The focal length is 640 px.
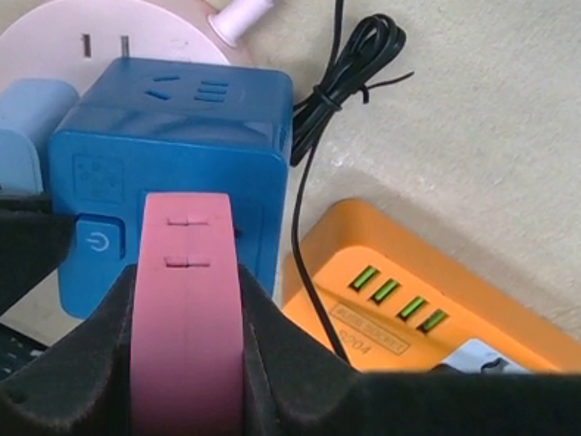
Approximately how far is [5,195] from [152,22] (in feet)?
0.241

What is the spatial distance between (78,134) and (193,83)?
0.042m

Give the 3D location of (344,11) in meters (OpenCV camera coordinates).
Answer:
(0.018, -0.070, 0.218)

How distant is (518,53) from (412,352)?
0.114 metres

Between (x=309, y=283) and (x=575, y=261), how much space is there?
10.8 cm

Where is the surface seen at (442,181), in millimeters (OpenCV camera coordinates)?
(56, -14, 251)

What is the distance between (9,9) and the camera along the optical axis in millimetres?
218

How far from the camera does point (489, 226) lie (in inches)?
10.22

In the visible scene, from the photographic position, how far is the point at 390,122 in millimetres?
238

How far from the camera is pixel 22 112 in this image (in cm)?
16.9

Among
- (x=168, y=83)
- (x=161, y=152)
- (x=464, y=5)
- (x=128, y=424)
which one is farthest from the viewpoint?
(x=464, y=5)

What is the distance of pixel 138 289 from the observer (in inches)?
4.05

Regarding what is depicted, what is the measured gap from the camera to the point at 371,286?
0.237m

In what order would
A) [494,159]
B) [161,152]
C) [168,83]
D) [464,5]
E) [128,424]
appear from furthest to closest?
[494,159], [464,5], [168,83], [161,152], [128,424]

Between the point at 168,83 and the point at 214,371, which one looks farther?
the point at 168,83

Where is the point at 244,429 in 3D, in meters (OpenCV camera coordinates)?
(-0.007, 0.029, 0.091)

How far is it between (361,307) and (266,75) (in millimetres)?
98

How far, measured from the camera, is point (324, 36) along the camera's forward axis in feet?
0.728

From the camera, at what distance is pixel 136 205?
0.155m

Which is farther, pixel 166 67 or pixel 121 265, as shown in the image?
pixel 166 67

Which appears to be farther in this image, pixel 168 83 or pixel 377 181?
pixel 377 181

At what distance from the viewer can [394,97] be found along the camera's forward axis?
23.3cm
